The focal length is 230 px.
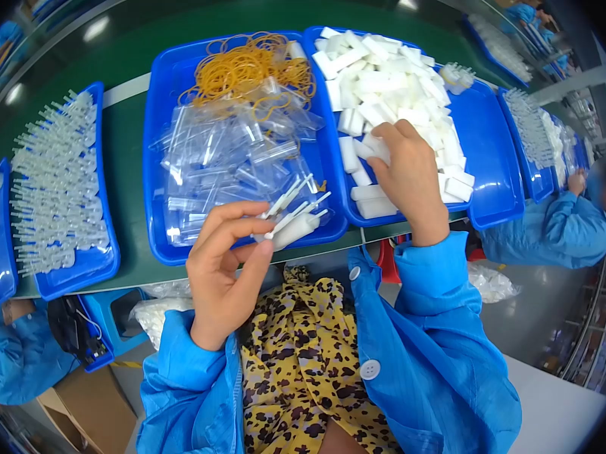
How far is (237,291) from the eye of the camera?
0.576 ft

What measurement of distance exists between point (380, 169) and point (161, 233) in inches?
11.00

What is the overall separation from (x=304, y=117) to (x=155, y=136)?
0.199 metres

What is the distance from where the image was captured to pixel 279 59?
271 mm

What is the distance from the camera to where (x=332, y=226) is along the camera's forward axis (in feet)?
0.934

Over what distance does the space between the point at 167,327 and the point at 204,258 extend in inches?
5.52

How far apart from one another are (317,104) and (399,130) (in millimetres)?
115

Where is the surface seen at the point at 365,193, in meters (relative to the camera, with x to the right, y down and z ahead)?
(0.080, -0.043, 0.289)

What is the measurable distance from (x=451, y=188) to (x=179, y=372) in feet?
1.450

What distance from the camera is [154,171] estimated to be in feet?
0.792

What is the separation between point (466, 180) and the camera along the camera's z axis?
30.3 cm

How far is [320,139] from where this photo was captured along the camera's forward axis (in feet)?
0.959

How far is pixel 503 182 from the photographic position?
0.381 metres

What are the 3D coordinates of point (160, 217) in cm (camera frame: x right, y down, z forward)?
(-17.9, -1.2, 25.4)

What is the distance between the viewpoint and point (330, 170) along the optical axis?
28.5 centimetres

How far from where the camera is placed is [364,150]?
11.76 inches

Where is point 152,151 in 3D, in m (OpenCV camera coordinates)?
(-0.190, -0.097, 0.240)

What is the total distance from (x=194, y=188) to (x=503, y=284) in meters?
1.113
